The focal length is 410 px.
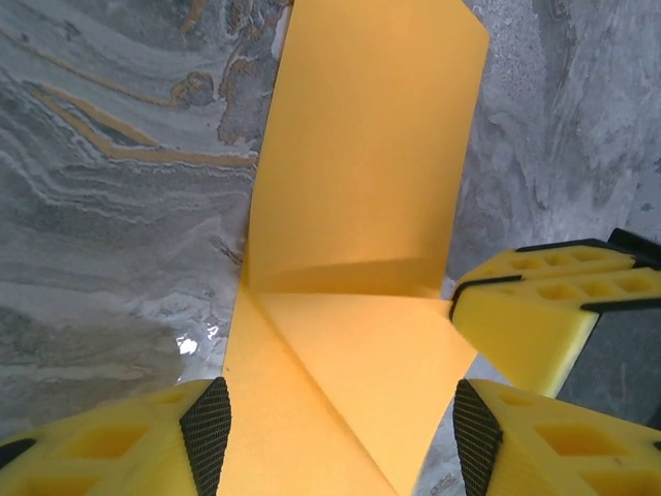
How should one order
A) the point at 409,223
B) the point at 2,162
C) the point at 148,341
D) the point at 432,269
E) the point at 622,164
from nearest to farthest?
the point at 2,162
the point at 148,341
the point at 409,223
the point at 432,269
the point at 622,164

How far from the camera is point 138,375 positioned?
8.9 centimetres

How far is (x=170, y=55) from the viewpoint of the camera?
0.252ft

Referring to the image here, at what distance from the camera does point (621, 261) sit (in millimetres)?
140

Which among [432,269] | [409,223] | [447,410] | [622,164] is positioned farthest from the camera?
[622,164]

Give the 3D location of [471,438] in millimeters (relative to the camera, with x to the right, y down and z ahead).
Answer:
(28, 39, 84)

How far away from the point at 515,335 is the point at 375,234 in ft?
0.179

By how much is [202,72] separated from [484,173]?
144 mm

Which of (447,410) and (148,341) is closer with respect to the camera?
(148,341)

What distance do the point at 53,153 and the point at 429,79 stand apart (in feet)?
0.377

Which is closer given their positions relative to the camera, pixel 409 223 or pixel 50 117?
pixel 50 117

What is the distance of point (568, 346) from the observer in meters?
0.114

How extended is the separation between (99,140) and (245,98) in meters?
0.032

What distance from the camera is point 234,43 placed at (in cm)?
8.6

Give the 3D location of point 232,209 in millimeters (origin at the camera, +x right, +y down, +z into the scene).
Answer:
(-24, -9, 96)

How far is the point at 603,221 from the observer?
1.392 feet

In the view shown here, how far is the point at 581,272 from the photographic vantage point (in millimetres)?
139

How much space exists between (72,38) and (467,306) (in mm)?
124

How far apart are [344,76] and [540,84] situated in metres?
0.150

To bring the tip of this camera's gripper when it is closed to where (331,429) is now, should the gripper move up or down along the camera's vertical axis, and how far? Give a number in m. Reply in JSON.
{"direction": "down", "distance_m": 0.031}

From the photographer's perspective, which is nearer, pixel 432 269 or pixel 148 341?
pixel 148 341

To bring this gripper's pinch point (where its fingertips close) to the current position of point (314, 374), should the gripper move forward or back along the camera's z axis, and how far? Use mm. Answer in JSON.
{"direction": "forward", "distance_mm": 40}

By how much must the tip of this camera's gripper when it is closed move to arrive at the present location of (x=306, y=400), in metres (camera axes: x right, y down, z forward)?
(-0.011, 0.015, 0.041)

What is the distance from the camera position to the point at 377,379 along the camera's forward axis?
16.2 cm

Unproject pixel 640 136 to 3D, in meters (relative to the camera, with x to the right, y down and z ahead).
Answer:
(0.347, -0.127, 0.456)

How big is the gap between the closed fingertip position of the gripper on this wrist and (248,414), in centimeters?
3.7

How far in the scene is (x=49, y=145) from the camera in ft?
0.219
